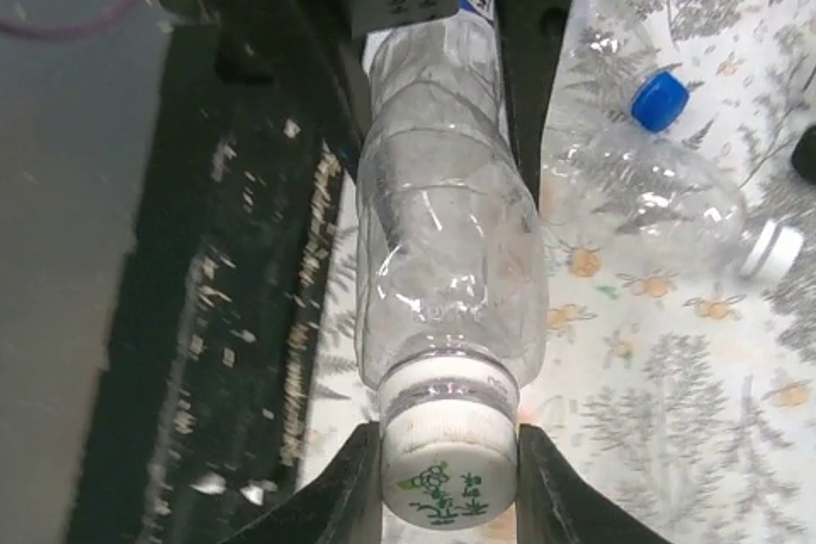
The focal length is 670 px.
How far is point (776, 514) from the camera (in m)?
0.340
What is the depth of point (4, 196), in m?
0.470
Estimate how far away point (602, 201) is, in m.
0.404
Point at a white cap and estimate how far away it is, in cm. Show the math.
Position in the image: (772, 255)
Opposite edges: (760, 279), (788, 227)
Apparent size = √((788 - 760)² + (279 - 227)²) = 59 px
Real size ≈ 2.9 cm
Distance = focal length × real size / apparent size = 670 × 2.9 / 59 = 32.9 cm
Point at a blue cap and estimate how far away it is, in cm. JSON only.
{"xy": [662, 97], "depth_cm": 36.9}
